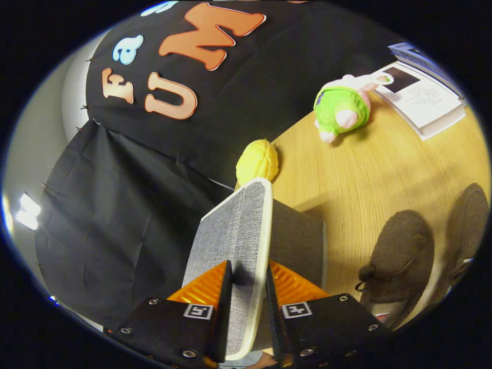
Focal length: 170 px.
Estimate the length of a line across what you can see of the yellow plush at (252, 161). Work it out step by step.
Actual size ≈ 13.0 cm
Edge pixels: (236, 165), (277, 157)
Size in pixels = √((277 − 236)² + (165 − 157)²) = 42 px
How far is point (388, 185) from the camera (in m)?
0.194
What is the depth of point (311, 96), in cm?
47.8
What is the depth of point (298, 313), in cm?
5.7
